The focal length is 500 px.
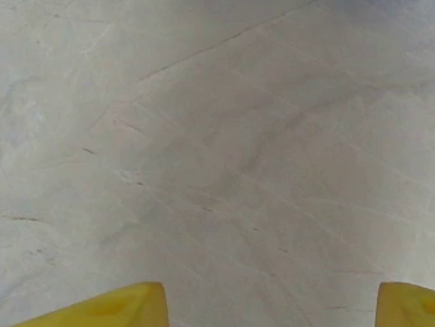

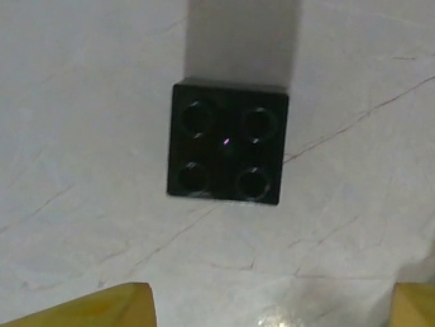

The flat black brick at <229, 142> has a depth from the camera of 13.3 centimeters.
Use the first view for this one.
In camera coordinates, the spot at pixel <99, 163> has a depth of 23.3 centimeters.
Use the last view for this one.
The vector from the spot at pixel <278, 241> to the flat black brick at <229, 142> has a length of 4.5 centimeters.
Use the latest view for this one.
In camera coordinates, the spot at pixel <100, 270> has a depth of 17.0 centimeters.
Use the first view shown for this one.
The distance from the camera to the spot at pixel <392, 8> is 21.0 centimeters.
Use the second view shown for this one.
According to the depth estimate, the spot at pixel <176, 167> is 13.4 centimeters from the camera.
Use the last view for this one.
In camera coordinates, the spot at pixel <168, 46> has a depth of 14.9 centimeters.
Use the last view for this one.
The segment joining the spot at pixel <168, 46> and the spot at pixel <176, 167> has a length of 3.9 centimeters.
